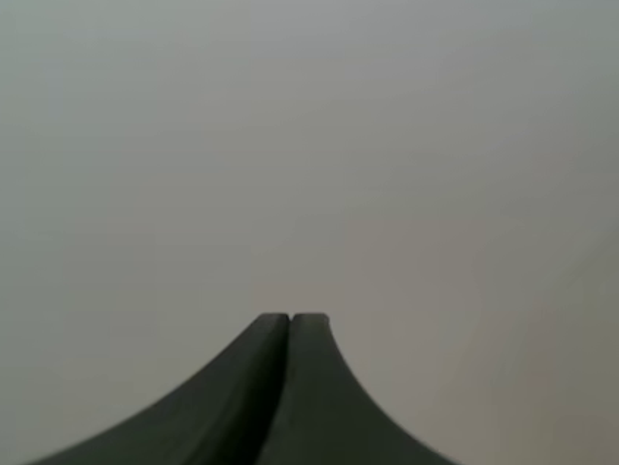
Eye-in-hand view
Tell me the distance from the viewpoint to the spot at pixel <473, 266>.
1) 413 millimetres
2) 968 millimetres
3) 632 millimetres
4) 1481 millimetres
1

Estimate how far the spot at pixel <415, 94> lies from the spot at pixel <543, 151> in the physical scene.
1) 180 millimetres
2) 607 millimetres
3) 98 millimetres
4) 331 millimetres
3

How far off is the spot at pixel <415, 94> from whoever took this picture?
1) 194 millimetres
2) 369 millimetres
2

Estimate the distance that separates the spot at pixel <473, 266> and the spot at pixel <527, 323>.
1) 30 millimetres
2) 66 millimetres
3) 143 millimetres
2

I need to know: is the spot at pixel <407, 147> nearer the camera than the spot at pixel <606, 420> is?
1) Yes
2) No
1

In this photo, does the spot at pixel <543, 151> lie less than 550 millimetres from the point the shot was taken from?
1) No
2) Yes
2

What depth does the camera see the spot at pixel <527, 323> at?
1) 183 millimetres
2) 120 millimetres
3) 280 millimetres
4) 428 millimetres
4

